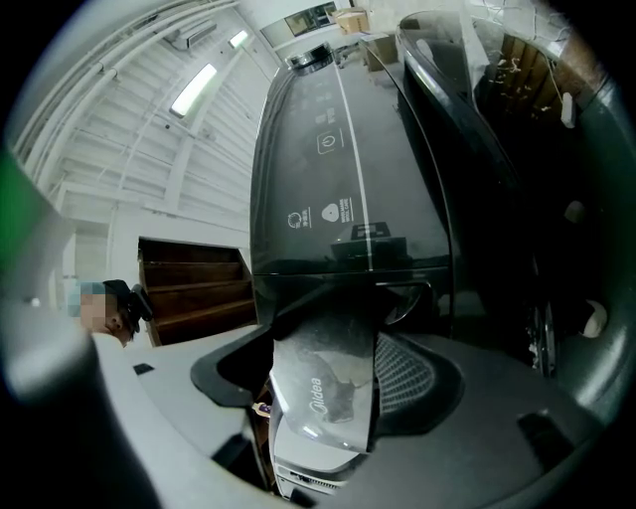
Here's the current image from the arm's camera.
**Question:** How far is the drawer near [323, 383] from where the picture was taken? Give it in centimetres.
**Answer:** about 8.6 centimetres

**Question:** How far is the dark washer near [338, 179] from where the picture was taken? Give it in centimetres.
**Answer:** about 8.3 centimetres

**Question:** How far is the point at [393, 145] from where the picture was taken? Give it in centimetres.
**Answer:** about 7.0 centimetres

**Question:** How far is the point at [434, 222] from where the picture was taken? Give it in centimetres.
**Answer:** about 6.3 centimetres

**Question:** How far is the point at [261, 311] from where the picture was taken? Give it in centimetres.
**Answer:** about 10.0 centimetres

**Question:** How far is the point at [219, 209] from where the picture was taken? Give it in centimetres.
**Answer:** about 182.1 centimetres

